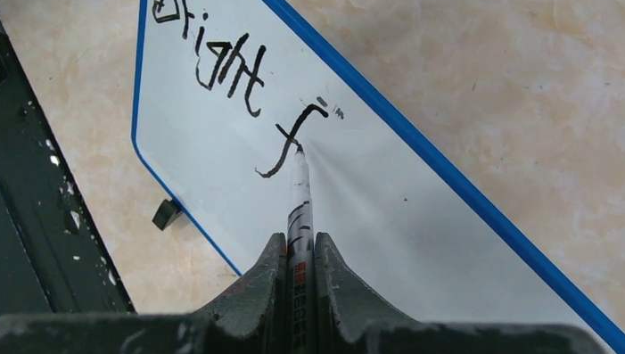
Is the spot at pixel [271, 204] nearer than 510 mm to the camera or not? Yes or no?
yes
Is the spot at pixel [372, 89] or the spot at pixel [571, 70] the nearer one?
the spot at pixel [372, 89]
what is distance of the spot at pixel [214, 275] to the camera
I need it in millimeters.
341 mm
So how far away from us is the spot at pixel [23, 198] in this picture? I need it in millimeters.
365 mm
